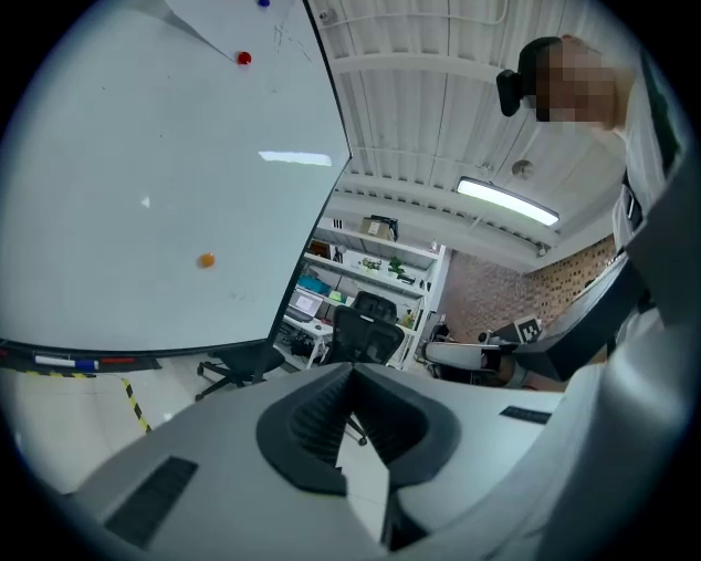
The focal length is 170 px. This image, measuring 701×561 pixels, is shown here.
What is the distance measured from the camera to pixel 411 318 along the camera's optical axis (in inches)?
72.21

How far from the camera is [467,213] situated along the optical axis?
2109mm

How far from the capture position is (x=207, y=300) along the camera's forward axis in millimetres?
320

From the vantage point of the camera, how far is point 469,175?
1.560m

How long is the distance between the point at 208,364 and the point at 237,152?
63.74 inches

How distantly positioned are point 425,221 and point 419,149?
1158mm

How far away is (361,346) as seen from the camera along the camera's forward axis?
117.8 centimetres

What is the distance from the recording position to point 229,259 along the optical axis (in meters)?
0.350

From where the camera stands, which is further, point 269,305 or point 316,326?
point 316,326

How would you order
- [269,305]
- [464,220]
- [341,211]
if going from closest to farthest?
[269,305] < [464,220] < [341,211]

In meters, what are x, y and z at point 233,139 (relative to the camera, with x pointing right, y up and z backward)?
(-0.237, 0.286, -0.234)

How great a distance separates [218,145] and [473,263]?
17.696ft

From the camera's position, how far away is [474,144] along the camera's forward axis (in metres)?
1.162

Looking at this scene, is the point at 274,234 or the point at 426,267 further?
the point at 426,267

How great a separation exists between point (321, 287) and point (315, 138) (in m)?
1.729

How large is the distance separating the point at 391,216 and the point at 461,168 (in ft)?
4.245

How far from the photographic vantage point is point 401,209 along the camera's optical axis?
2605mm

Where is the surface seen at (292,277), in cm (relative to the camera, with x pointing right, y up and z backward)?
(-23.3, 1.3, -64.9)

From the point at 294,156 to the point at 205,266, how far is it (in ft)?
1.270

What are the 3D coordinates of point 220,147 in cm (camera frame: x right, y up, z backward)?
(-25.1, 25.6, -21.9)

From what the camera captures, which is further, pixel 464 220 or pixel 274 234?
pixel 464 220

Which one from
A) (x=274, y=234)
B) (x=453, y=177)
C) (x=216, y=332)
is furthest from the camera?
(x=453, y=177)

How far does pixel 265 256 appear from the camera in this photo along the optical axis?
0.470 metres
